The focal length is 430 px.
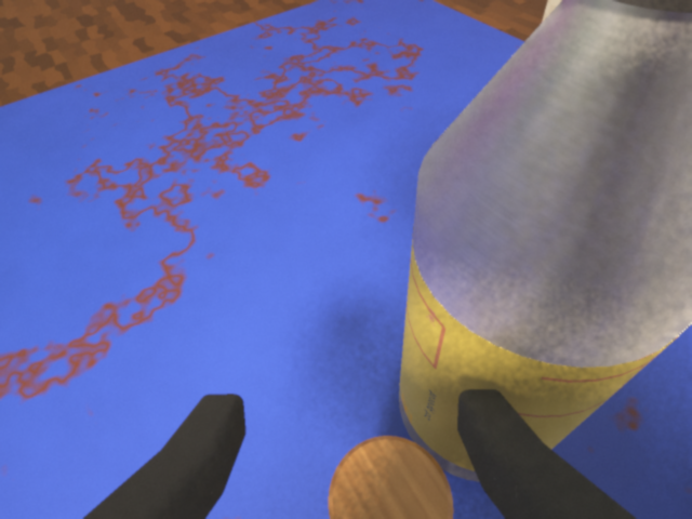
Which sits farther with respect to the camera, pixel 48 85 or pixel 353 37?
pixel 48 85

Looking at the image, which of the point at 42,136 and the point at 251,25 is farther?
the point at 251,25

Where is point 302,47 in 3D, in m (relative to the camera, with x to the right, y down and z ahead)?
(-0.042, -0.203, 0.410)

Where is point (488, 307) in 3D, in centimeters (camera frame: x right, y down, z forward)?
(2.8, 0.9, 8.4)

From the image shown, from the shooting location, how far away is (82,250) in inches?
10.34

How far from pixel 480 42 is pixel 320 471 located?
0.383 metres

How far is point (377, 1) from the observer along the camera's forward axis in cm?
46.4

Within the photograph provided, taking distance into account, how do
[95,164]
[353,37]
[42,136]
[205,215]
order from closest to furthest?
[205,215] < [95,164] < [42,136] < [353,37]

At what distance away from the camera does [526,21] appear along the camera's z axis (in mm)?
2147

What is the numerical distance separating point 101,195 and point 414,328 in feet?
0.858

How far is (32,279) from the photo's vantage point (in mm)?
251

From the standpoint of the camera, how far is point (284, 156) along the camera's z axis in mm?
307

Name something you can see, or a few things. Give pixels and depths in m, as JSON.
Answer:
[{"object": "bottle", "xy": [555, 226], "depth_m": 0.070}]

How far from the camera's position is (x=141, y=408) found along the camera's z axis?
7.80 inches

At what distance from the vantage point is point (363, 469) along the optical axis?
0.095 metres

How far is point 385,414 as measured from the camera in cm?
18.9

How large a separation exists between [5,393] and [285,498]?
0.486 feet

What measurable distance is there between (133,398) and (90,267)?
9.5cm
